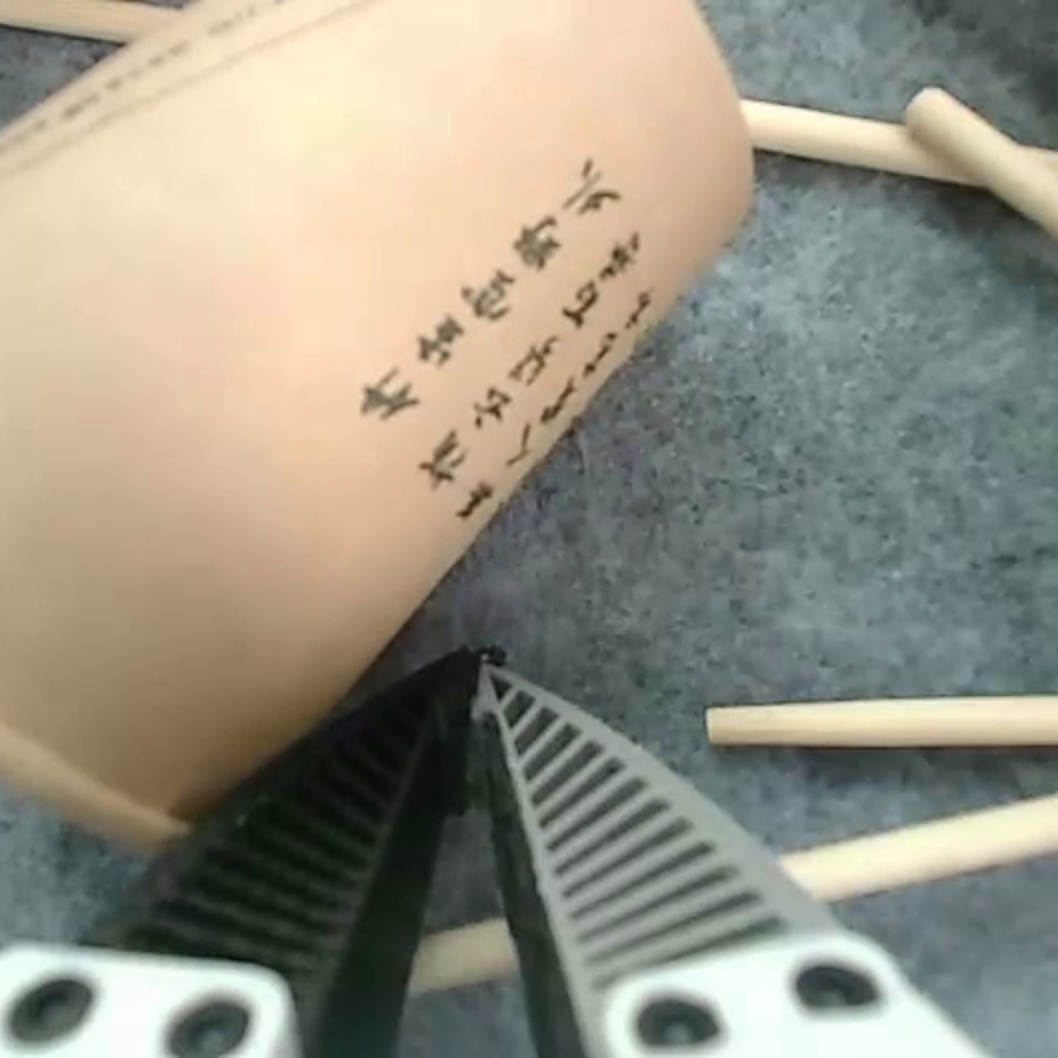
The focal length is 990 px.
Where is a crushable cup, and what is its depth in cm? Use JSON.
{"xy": [170, 395], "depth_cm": 7.8}
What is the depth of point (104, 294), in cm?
7.7
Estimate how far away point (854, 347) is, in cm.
13.3
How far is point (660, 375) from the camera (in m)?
0.14
